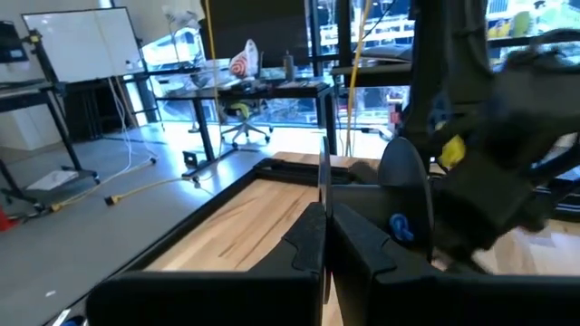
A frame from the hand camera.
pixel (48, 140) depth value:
377 centimeters.
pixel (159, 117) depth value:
435 centimeters.
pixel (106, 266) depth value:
176 centimeters.
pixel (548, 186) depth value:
50 centimeters.
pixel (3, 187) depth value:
278 centimeters.
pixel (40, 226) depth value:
230 centimeters.
